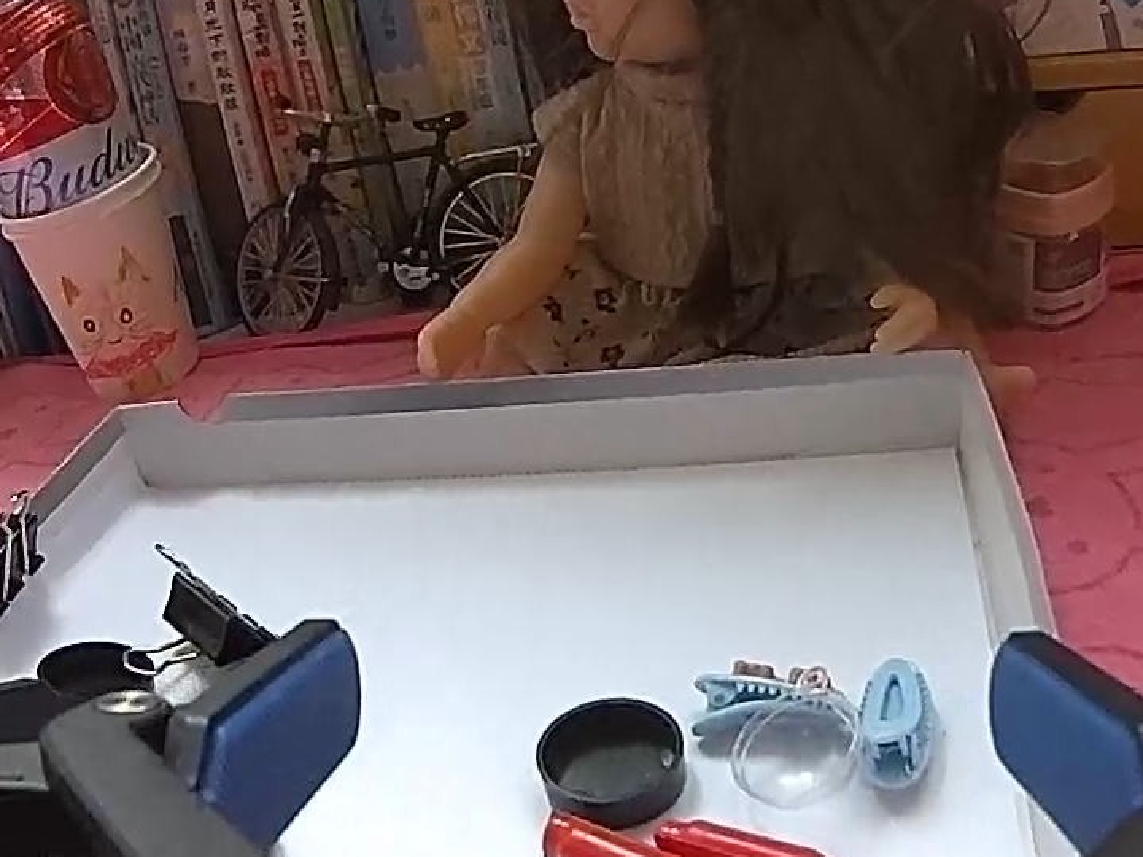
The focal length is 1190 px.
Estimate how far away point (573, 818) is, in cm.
24.4
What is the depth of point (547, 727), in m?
0.27
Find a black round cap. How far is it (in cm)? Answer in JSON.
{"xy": [616, 767], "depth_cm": 26.1}
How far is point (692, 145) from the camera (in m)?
0.41
